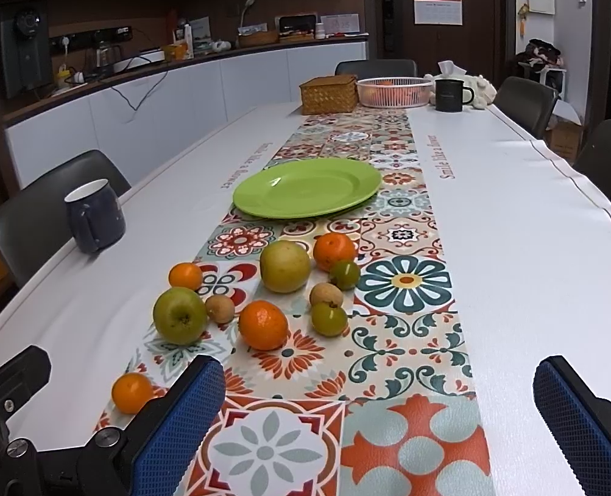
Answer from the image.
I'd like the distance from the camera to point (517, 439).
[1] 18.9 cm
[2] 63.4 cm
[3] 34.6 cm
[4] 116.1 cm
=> [1] 18.9 cm
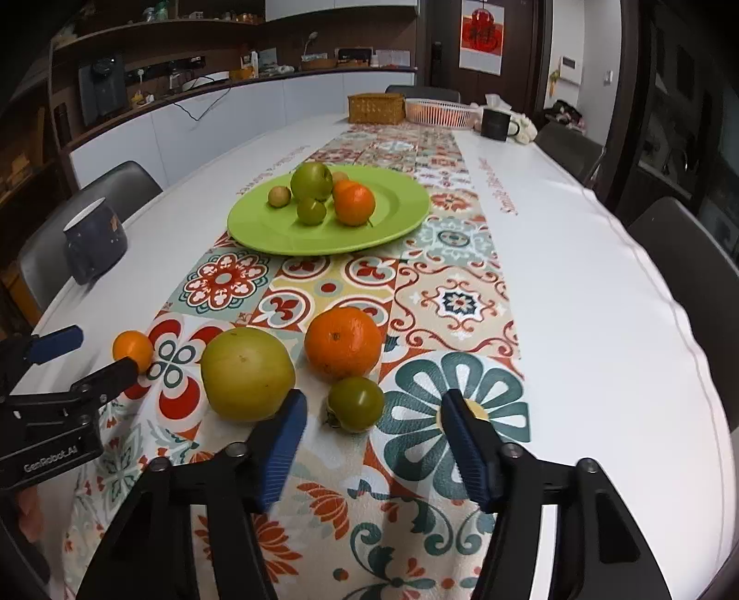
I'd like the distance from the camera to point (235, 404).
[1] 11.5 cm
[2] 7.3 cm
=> [1] 11.5 cm
